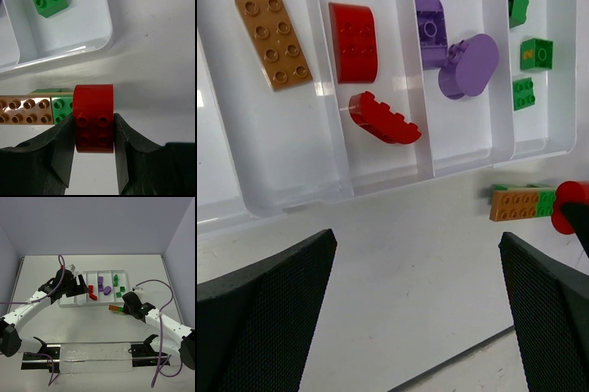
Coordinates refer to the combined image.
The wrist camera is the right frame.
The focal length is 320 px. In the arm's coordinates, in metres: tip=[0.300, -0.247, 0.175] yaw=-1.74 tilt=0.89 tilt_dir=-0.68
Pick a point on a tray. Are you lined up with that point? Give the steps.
Tray: pixel (274, 159)
Going straight down, the gripper lands at: (336, 198)
Offset right in the picture ~ -0.044 m
Offset up in the picture ~ 0.033 m
Picture right, in the arm's axes = (cos(yaw), sin(yaw)) = (cos(-1.74), sin(-1.74)) = (-0.168, -0.986)
Picture up, in the arm's axes = (-sin(yaw), cos(yaw)) = (0.986, -0.168)
Move = offset right * picture right + offset up * picture up = -0.044 * (-0.168, -0.986) + 0.033 * (0.986, -0.168) = (0.040, 0.038) m
Target = tip + move = (0.300, -0.247) + (0.040, 0.038) = (0.340, -0.209) m
Distance to move = sqrt(0.040**2 + 0.038**2) = 0.055 m
Lined up (within 0.02 m)? 0.055 >= 0.02, so no
